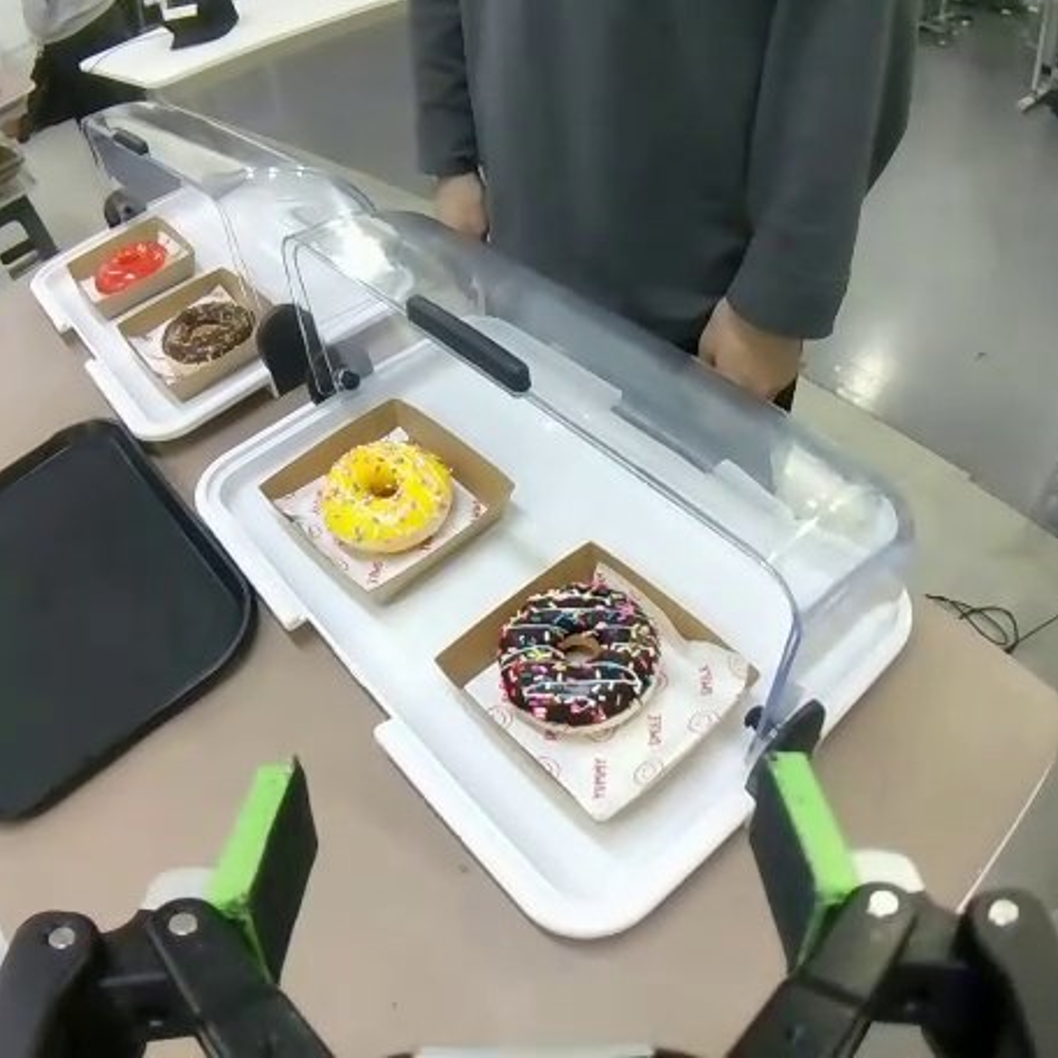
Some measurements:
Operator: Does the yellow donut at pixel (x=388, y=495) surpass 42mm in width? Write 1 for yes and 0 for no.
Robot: 1
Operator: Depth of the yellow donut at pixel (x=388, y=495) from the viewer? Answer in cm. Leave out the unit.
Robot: 60.0
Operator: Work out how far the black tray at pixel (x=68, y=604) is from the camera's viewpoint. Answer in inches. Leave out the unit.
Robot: 23.0
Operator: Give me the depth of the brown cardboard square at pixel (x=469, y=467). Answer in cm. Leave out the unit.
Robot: 59.2
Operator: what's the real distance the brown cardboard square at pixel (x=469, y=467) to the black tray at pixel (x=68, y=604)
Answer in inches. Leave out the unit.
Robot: 12.9
